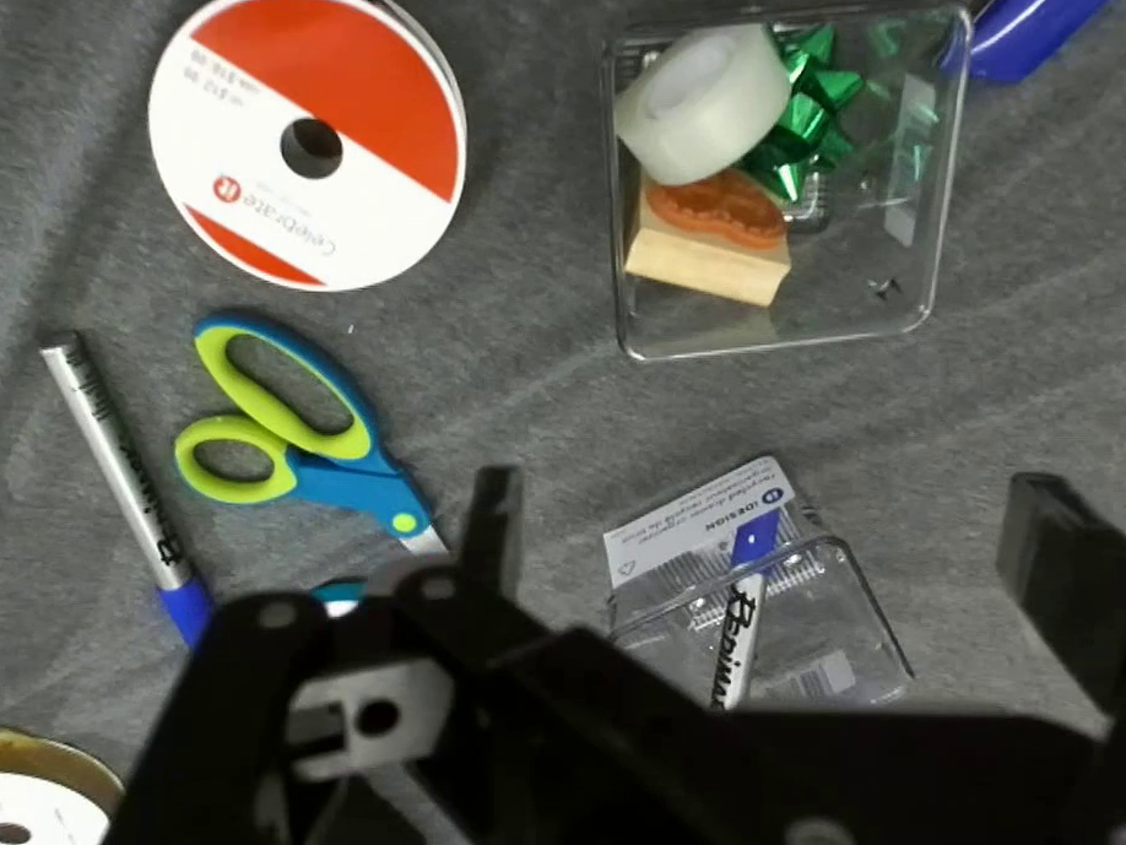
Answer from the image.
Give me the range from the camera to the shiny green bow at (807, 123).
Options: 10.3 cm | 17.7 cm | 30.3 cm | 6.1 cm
30.3 cm

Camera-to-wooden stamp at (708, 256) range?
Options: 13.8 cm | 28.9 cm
28.9 cm

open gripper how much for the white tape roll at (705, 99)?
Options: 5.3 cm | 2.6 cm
5.3 cm

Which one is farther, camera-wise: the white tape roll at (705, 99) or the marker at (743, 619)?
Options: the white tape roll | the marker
the marker

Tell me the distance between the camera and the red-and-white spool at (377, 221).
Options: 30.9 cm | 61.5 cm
30.9 cm

